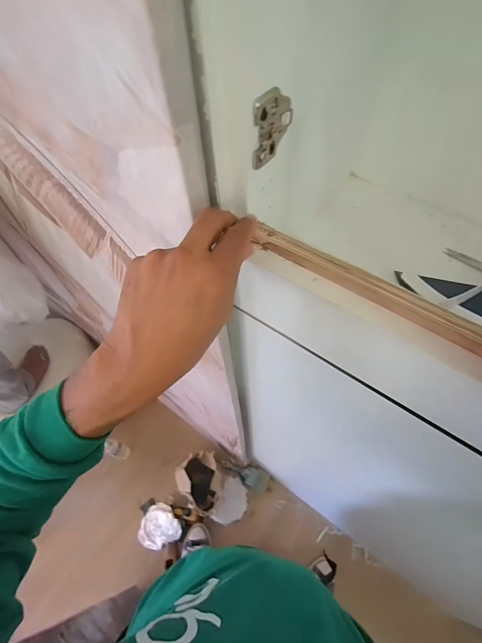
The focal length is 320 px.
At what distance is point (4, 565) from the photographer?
257mm

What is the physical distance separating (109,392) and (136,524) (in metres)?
1.422

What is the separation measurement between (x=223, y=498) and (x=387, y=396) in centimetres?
115.4

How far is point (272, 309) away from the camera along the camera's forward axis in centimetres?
37.4

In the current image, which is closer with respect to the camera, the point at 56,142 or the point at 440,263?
the point at 56,142

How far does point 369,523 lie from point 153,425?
112.2cm

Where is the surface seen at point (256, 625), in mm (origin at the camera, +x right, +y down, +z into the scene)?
(14, 274, 290)

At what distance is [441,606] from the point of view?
48.86 inches

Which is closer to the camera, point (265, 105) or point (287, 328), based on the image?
point (265, 105)

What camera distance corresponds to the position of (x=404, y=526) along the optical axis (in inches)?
54.93

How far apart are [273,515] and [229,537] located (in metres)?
0.195

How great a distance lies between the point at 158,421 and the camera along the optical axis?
1.452 meters

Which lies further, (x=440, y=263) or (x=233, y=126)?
(x=440, y=263)

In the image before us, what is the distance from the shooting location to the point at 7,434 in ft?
0.852

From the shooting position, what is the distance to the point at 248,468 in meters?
1.385

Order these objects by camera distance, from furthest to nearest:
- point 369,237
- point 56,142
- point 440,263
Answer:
point 369,237 > point 440,263 > point 56,142

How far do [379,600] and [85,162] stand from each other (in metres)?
1.505

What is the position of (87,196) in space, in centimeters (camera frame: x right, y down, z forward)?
(-17.4, -14.2, 36.5)

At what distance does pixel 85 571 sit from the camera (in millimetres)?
1265

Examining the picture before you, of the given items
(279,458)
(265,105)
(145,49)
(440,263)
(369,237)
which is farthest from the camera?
(279,458)

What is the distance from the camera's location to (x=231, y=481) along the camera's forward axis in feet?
4.420

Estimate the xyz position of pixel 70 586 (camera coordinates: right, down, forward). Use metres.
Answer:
(-0.654, 1.019, 1.236)

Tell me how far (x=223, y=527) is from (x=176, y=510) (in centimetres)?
19.6
